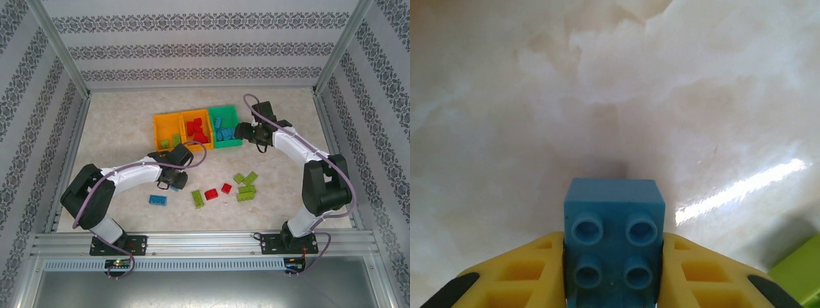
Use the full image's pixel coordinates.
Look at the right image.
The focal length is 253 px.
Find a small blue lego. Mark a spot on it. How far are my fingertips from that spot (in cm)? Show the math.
Where the fingertips would meet: pixel (612, 248), depth ≈ 9.4 cm
Small blue lego: pixel (614, 215), depth ≈ 7.7 cm
Ahead = object depth - fingertip depth = 7.7 - 9.4 = -1.7 cm
Right of the fingertips ≈ 0.0 cm
Down from the fingertips ≈ -1.6 cm
Total distance = √(ahead² + right² + down²) = √((-1.7)² + 0.0² + (-1.6)²) = 2.3 cm
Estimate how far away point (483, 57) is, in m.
0.10
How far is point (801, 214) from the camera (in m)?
0.11
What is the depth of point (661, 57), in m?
0.10
